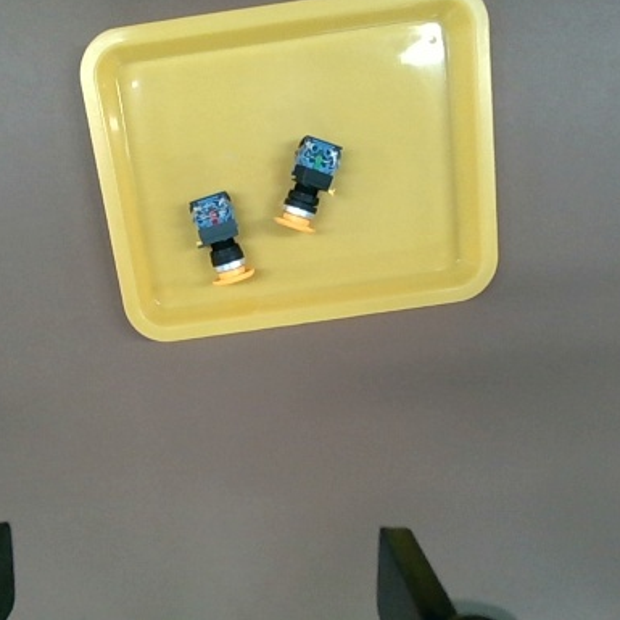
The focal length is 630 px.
fingertip distance (the yellow tray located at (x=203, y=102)) (cm) = 44.5
